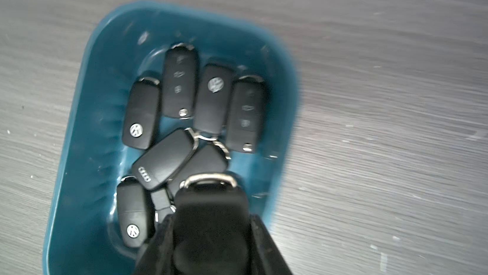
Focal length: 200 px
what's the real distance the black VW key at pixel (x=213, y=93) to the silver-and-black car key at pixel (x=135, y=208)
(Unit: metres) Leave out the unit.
0.133
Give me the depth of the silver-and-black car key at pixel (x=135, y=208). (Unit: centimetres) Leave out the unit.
19.9
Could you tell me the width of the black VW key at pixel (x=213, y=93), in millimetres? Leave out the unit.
29
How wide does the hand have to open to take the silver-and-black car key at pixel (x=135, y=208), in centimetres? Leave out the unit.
3.6
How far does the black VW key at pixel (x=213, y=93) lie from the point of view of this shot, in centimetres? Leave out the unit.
18.5
